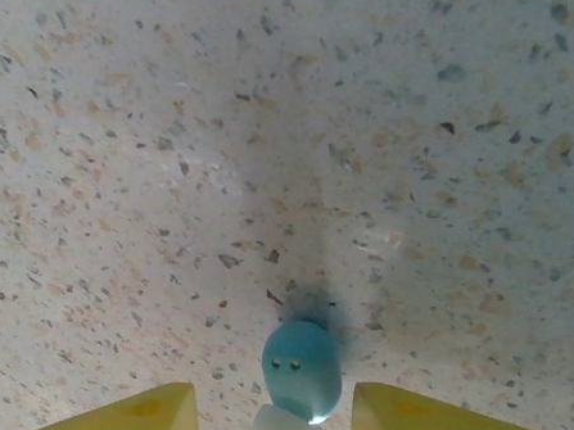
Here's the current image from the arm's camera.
Which object has the greater depth, the spot at pixel (383, 37) or the spot at pixel (355, 320)?

the spot at pixel (355, 320)

Could you check if the spot at pixel (506, 26) is closer to the camera than 0.16 metres?

yes

need distance the spot at pixel (411, 157) to the spot at pixel (311, 86)

0.020 metres

What is the true 3D distance from the spot at pixel (506, 26) to the spot at pixel (340, 311)?

0.058 metres

